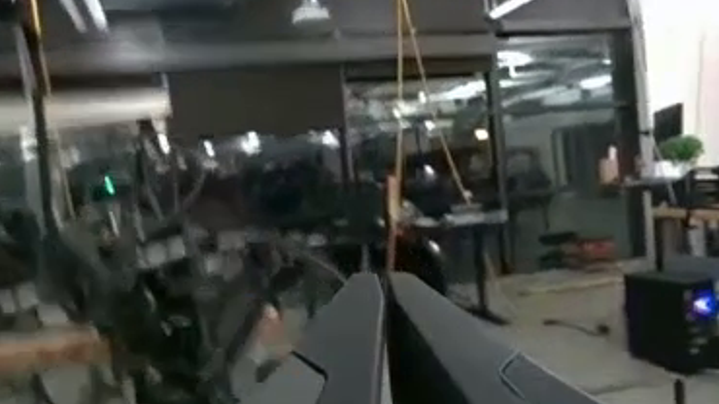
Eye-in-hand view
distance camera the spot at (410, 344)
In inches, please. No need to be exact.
3

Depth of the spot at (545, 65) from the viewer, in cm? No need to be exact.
410

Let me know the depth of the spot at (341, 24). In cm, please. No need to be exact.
373

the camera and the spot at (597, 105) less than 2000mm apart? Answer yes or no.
No

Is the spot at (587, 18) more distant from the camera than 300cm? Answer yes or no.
Yes

